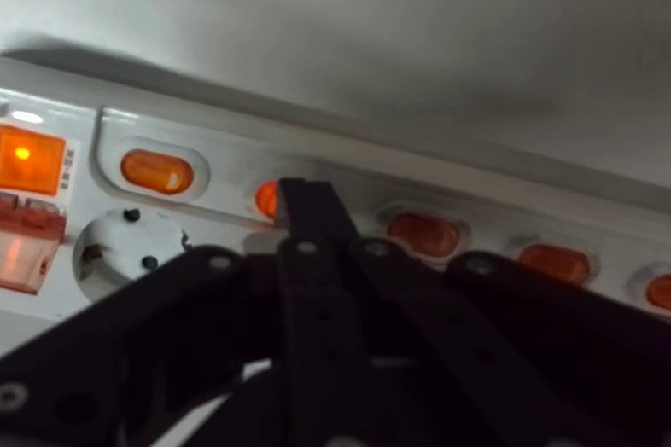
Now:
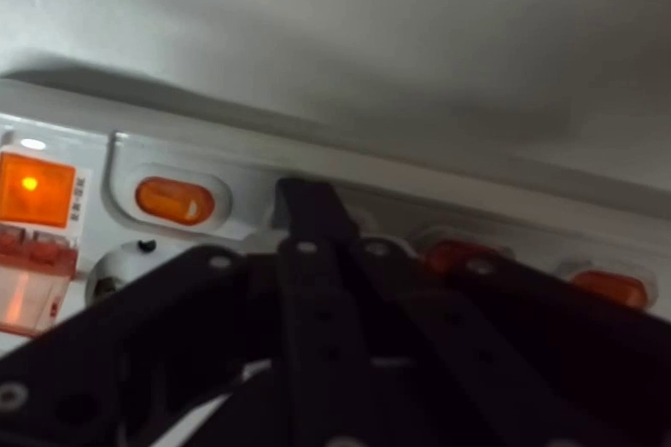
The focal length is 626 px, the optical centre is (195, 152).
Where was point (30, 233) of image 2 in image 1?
[23, 200]
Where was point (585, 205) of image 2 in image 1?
[541, 186]
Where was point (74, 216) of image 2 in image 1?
[64, 185]
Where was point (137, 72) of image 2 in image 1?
[125, 54]
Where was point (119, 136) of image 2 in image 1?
[106, 111]
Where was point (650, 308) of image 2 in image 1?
[592, 281]
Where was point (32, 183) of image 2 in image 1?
[25, 153]
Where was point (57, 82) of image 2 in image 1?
[51, 61]
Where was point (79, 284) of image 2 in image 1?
[68, 248]
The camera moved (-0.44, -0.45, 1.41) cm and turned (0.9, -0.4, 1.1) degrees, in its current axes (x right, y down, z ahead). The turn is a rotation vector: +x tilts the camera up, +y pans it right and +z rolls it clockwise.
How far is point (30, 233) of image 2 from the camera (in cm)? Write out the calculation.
In image 1: (23, 200)
Lens distortion: small
With the camera's turn undone = (23, 200) rotated by (-0.9, 0.4, -1.1) degrees = (29, 213)
Parallax in y = 213 − 233 = -20 px
Pixels from centre = 213 − 152 = 61 px
Depth = (focal length × move down − pixels from centre × move ahead) / parallax = (626 × (-0.45) − 61 × 1.41) / (-20) = (-281.7 − 86.01) / (-20) = -367.71 / (-20) = 18.4 cm
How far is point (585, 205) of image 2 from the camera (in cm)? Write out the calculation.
In image 1: (541, 186)
Lens distortion: small
With the camera's turn undone = (541, 186) rotated by (-0.9, 0.4, -1.1) degrees = (548, 189)
Parallax in x = 548 − 585 = -37 px
Pixels from centre = 548 − 195 = 353 px
Depth = (focal length × move right − pixels from centre × move ahead) / parallax = (626 × (-0.44) − 353 × 1.41) / (-37) = (-275.44 − 497.73) / (-37) = -773.17 / (-37) = 20.9 cm
